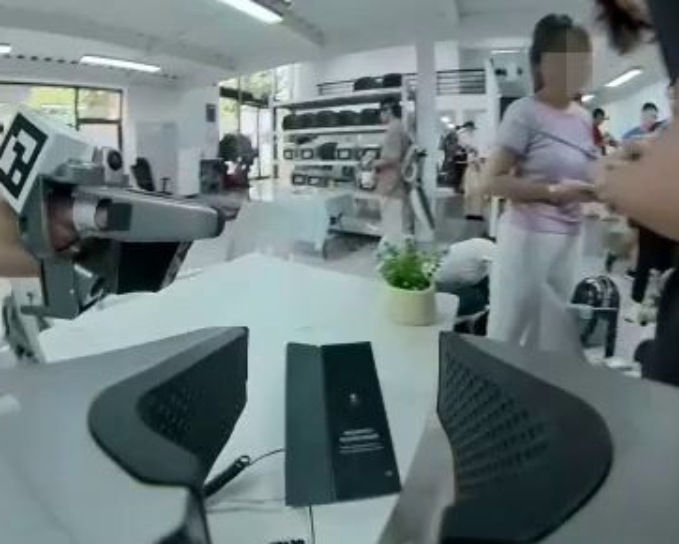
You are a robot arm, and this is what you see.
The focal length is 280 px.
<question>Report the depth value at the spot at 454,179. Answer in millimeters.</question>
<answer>The camera sees the spot at 454,179 at a depth of 4752 mm.</answer>
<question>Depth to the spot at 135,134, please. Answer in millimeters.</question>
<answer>The estimated depth of the spot at 135,134 from the camera is 4220 mm.</answer>
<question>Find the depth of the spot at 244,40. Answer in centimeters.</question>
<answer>Looking through the camera, the spot at 244,40 is about 309.9 cm away.</answer>
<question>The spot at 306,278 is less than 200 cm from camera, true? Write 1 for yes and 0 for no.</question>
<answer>1</answer>
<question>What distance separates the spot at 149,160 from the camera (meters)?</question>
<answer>From the viewpoint of this photo, the spot at 149,160 is 4.563 m away.</answer>
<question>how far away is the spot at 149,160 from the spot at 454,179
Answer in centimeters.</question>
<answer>The segment joining the spot at 454,179 and the spot at 149,160 has a length of 585.5 cm.</answer>
